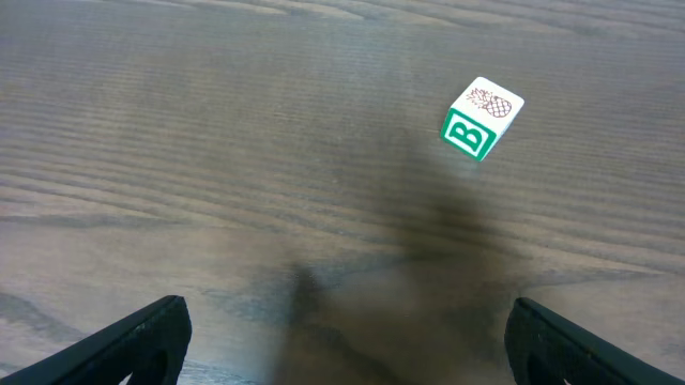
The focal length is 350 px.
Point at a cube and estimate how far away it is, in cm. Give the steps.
Position in the image: (484, 110)
Edges: (458, 147), (500, 87)
Size in the image = sqrt((500 - 458)^2 + (147 - 87)^2) = 73 px
Physical size: about 4.0 cm
Depth = focal length * physical size / size in the image = 350 * 4.0 / 73 = 19.2 cm
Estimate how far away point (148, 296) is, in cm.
17.7
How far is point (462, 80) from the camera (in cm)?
23.9
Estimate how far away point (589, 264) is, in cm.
18.0
